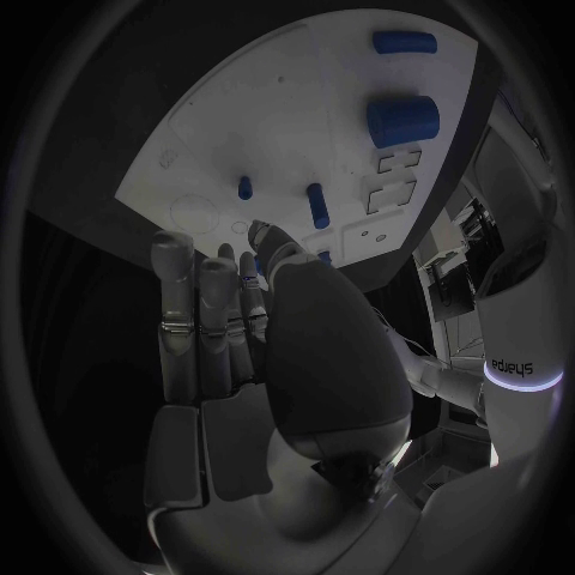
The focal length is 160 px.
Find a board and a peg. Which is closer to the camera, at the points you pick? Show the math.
Board: pixel (277, 108), depth ≈ 8.6 cm
Peg: pixel (316, 204), depth ≈ 14.5 cm
Compare the depths: 8.6 < 14.5
Closer: board
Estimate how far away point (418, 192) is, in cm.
17.9
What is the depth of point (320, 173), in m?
0.140
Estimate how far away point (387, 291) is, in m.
1.238
